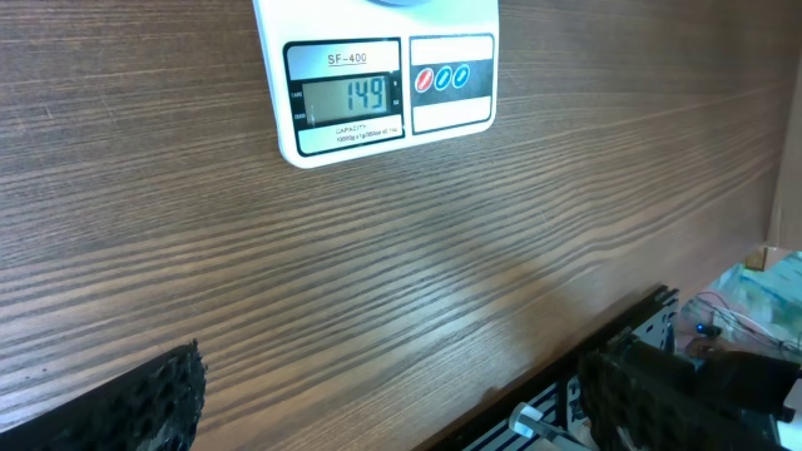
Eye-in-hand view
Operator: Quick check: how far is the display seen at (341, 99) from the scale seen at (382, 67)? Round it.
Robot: approximately 0.03 meters
